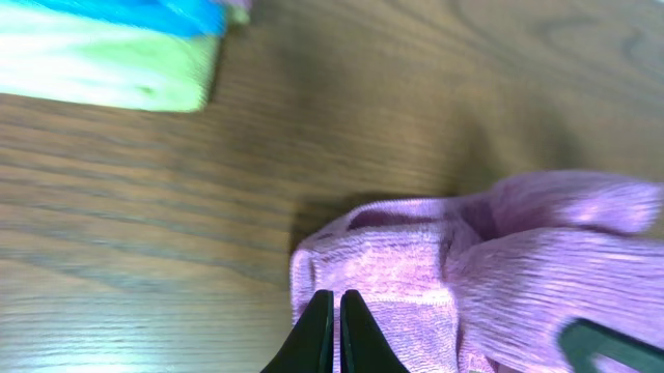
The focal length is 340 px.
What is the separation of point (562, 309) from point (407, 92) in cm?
18.0

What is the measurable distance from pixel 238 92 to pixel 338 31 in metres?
0.091

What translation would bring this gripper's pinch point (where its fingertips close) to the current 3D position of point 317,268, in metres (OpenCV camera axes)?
(-0.008, 0.010, 0.087)

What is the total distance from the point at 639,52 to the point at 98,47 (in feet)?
1.719

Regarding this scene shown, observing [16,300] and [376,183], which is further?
[376,183]

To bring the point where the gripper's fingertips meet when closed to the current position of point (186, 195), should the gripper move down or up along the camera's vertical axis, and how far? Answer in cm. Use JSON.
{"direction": "up", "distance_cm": 2.9}

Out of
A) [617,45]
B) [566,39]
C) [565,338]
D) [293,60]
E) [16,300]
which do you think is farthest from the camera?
[617,45]

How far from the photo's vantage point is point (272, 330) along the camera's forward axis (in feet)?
0.678

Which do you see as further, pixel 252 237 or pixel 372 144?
pixel 372 144

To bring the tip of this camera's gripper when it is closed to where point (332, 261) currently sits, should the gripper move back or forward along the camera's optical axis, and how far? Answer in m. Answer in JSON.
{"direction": "forward", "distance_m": 0.089}

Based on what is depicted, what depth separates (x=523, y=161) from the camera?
0.978 feet

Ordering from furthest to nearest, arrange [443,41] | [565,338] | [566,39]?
[566,39] → [443,41] → [565,338]

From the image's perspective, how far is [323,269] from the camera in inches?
7.18

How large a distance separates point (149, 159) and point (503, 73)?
29.6 cm

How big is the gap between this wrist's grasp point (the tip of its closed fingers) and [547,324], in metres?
0.110

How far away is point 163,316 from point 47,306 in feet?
0.180

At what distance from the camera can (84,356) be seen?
0.173 meters

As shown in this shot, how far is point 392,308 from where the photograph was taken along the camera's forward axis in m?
0.203

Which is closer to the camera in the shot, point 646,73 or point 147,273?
point 147,273

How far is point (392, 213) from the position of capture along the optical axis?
8.67 inches

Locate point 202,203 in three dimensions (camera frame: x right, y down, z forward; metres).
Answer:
(-0.079, 0.010, 0.202)

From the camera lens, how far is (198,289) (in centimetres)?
19.5

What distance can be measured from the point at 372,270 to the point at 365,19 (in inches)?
7.49

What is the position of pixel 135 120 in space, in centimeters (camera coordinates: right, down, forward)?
(-11.6, -3.9, 19.5)

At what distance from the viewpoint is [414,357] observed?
0.670 feet

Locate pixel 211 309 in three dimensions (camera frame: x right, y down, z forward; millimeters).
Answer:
(-72, 72, 196)

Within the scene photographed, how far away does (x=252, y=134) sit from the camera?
21.8 cm
